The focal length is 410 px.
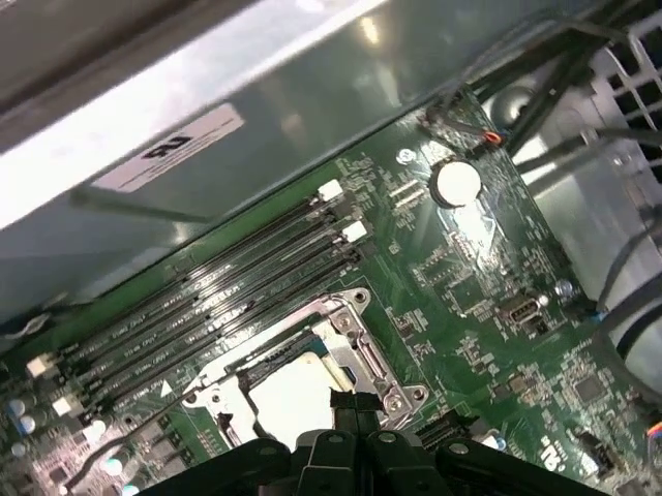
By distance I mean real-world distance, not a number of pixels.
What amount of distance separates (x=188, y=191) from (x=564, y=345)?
0.630 ft

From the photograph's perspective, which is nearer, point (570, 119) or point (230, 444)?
point (230, 444)

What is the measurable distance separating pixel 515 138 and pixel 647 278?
0.106 meters

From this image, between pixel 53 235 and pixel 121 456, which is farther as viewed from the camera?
pixel 121 456

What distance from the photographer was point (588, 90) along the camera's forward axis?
0.214 metres

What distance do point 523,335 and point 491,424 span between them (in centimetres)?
4.8

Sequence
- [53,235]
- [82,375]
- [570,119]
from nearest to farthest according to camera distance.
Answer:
[53,235] < [82,375] < [570,119]

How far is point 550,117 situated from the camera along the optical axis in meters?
0.216

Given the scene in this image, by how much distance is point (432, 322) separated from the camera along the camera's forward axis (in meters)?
0.201

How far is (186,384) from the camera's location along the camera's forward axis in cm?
19.8

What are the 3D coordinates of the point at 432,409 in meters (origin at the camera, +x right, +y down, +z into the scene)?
(0.052, 0.078, 0.204)

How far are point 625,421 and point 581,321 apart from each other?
5.8 centimetres

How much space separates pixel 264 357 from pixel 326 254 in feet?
0.187

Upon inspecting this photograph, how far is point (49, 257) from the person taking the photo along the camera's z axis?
4.50 inches

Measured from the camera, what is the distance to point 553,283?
0.203 metres

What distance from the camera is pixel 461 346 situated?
203 mm

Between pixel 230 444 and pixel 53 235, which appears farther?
pixel 230 444

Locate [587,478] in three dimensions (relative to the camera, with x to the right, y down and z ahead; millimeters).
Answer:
(133, 116, 208)

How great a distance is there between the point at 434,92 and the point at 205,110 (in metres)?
0.166

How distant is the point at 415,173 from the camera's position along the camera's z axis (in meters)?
0.197

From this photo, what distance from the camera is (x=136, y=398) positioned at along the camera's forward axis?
198mm

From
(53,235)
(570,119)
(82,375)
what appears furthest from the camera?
(570,119)

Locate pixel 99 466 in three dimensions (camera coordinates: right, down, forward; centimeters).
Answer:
(-11.3, 10.5, 19.9)
